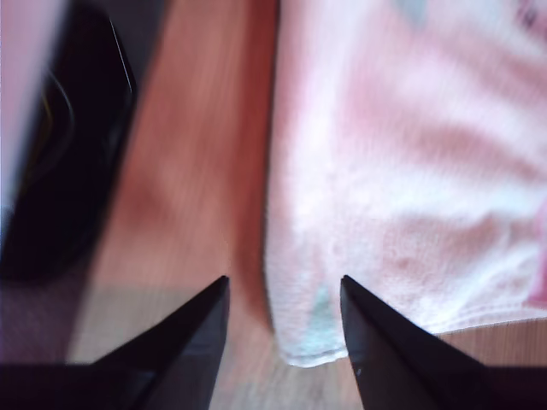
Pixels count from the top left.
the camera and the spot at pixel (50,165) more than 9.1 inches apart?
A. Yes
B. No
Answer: B
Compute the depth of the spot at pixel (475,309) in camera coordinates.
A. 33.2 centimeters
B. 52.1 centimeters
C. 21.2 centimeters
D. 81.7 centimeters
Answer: C
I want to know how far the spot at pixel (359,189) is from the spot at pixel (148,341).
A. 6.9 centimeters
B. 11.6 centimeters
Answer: B
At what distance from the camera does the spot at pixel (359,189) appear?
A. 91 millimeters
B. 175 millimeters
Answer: B
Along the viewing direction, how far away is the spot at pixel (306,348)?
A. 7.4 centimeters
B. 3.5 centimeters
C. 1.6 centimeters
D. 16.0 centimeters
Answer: D
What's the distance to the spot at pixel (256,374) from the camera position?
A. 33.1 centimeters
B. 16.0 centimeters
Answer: B
